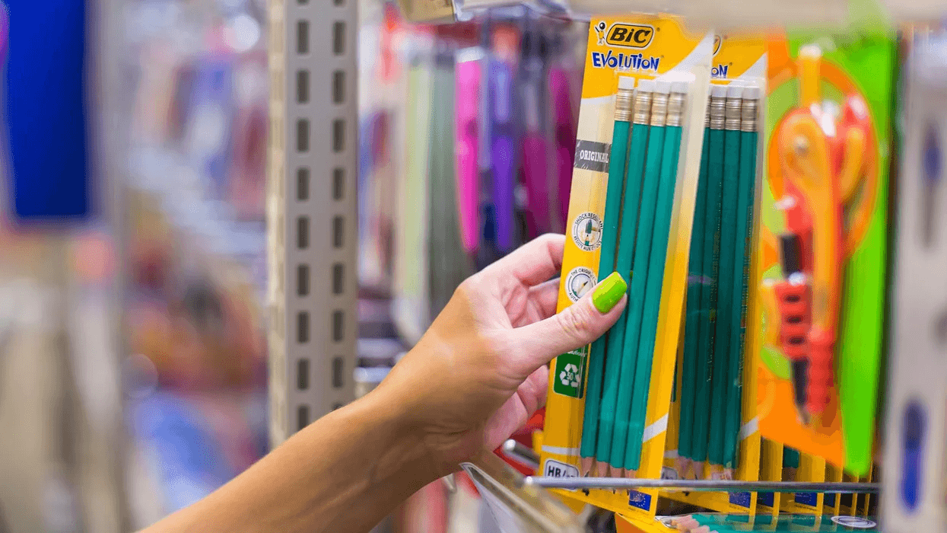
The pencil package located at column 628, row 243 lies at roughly 62.0 cm from the camera.
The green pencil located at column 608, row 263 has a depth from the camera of 62.6 cm.
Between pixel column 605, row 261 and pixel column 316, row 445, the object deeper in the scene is pixel column 316, row 445.
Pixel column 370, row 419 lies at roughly 72.8 cm from the camera.
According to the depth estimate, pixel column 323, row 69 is 89.6 cm from the camera.
